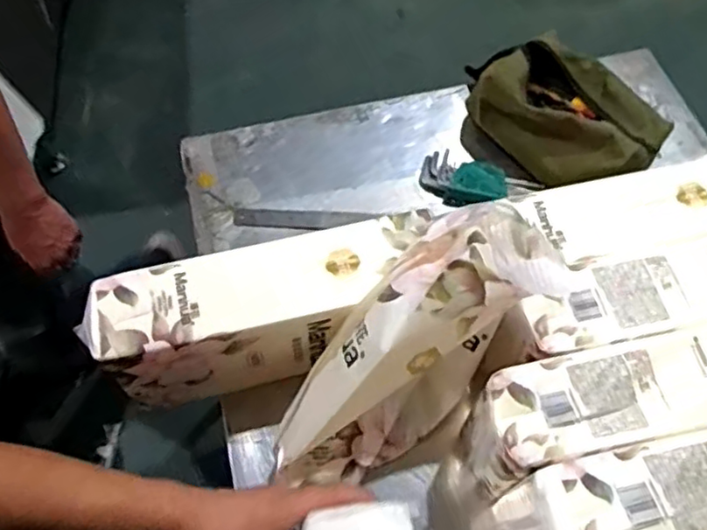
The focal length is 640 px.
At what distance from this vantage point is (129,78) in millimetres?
2041

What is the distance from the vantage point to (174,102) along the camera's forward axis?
6.760ft

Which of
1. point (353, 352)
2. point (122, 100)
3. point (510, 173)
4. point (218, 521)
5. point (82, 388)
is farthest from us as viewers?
point (122, 100)

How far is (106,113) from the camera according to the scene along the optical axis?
1.93m

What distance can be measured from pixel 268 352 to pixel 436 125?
0.44 m

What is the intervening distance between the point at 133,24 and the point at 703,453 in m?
2.15

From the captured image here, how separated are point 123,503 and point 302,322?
0.22 meters

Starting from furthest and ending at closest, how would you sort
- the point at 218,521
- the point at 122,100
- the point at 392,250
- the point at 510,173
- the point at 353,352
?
the point at 122,100
the point at 510,173
the point at 392,250
the point at 353,352
the point at 218,521

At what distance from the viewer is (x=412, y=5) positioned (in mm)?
2110

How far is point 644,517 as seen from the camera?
0.51 meters

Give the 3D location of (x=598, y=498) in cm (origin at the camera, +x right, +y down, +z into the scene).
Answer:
(19.7, 18.8, 51.8)

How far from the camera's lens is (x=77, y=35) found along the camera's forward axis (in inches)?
79.57

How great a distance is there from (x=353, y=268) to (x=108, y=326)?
23.4 centimetres

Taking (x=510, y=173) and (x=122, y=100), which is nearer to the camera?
(x=510, y=173)

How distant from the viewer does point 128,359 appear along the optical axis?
564 mm

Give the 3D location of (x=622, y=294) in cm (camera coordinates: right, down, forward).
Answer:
(25.7, 2.8, 61.5)

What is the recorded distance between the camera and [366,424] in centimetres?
64.6

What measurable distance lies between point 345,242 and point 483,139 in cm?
37.7

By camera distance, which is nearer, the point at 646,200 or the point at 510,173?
the point at 646,200

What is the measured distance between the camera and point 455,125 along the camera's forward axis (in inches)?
35.63

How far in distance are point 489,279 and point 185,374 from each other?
1.017 ft

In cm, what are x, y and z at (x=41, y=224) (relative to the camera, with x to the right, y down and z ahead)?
(-38.3, -5.0, 77.0)

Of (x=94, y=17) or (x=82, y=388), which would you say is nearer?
(x=82, y=388)
